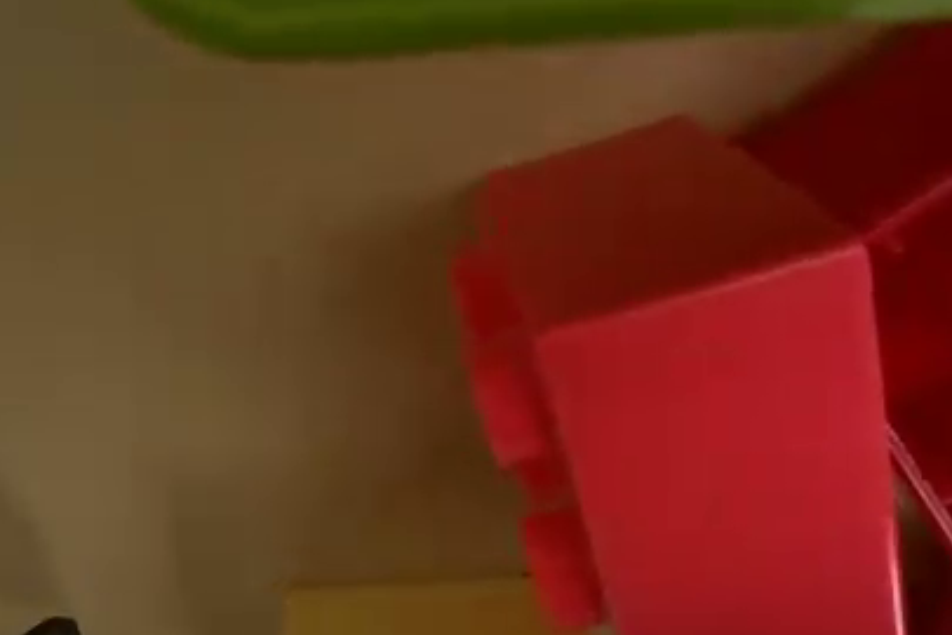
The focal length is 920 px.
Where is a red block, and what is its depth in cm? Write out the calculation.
Pixel: (668, 316)
Edge pixels: (492, 444), (878, 370)
Size in the image = √((878 − 492)² + (444 − 370)²) = 393 px
Real size ≈ 2.4 cm
Depth = focal length × real size / size in the image = 920 × 2.4 / 393 = 5.6 cm
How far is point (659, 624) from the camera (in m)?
0.065
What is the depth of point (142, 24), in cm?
7.7
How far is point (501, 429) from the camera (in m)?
0.061
